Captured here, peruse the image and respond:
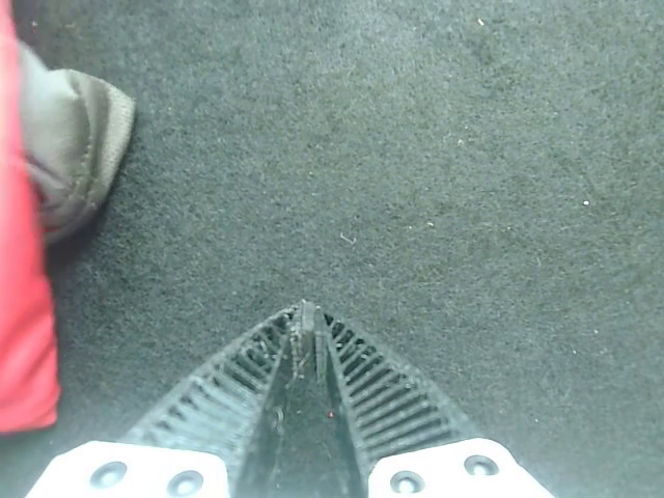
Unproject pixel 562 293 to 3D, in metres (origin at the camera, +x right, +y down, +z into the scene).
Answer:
(0.075, 0.016, 0.150)

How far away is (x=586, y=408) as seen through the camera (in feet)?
0.485

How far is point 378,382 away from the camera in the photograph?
9.9 centimetres

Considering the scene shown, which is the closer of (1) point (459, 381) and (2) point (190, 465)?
(2) point (190, 465)

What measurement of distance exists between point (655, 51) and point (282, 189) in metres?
0.130

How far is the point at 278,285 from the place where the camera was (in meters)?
0.154

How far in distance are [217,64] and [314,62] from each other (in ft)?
0.108

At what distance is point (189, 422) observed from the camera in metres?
0.086

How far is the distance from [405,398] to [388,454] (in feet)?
0.046

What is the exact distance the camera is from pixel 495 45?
0.510ft

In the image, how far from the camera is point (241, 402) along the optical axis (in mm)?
93

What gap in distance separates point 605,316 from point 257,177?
0.393ft

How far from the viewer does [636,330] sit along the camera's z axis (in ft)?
0.488

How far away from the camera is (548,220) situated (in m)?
0.152

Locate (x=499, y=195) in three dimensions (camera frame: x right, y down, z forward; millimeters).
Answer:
(56, -15, 153)

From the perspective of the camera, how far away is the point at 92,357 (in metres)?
0.156

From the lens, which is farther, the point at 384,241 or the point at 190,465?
the point at 384,241

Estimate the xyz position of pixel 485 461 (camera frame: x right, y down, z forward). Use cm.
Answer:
(2.6, 3.6, 7.7)

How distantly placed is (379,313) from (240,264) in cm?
4.8

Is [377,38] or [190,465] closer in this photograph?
[190,465]

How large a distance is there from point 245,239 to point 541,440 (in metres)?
0.113
